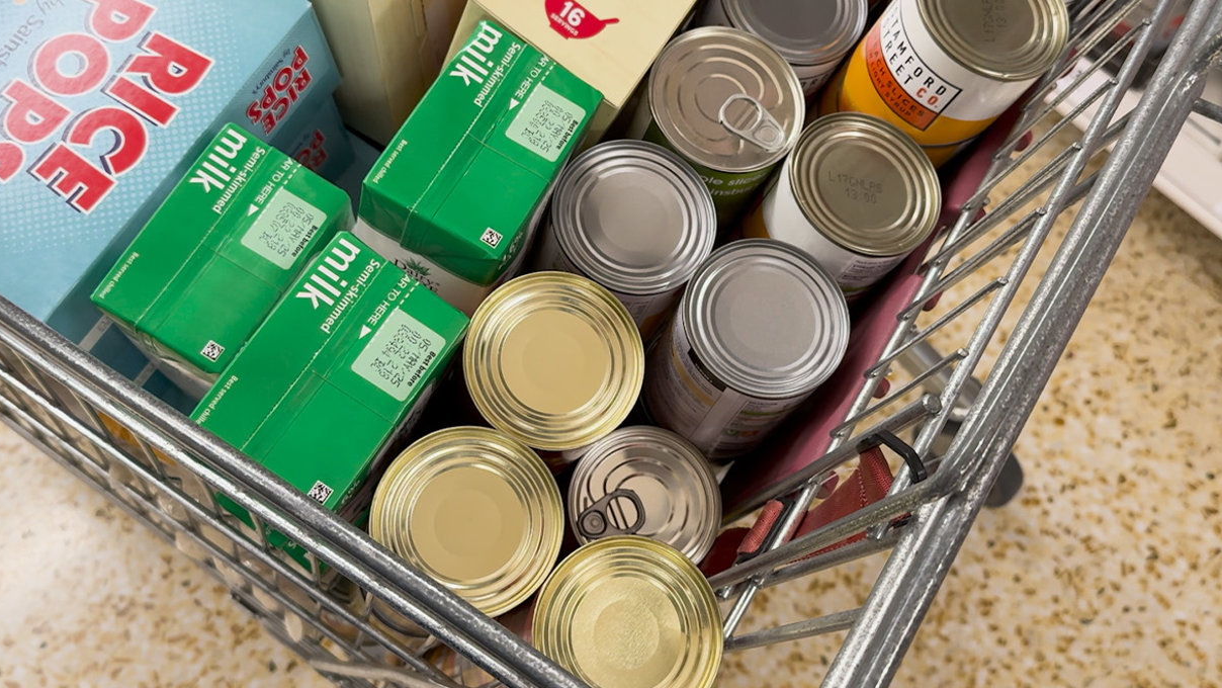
Q1. Is the green milk carton at column 335, row 377 more than 20 cm from where the picture was taken? Return a boolean.
A1. True

Q2. How far does the tin can at column 746, row 347 lie from the point of view of this shot?
A2. Roughly 54.5 cm.

Q3. depth of the can with pull ring at column 723, row 110
A3. 55.2 cm or so.

Q4. Depth to the silver can lid at column 632, row 218, please.
A4. About 55.8 cm.

Q5. Estimate how far the silver can lid at column 632, row 218 lies from the tin can at column 746, row 347 in the physical scene.
A5. 7.6 cm

Q6. please estimate depth for the gold can lid at column 472, row 515
A6. It's about 50.7 cm away.

Q7. Can you tell how far the spot at pixel column 367, row 325 is from the camera?
A7. Looks like 49.3 cm.

Q8. how about the spot at pixel column 522, row 11, is it farther than 78 cm from the camera
Return a boolean.
A8. False

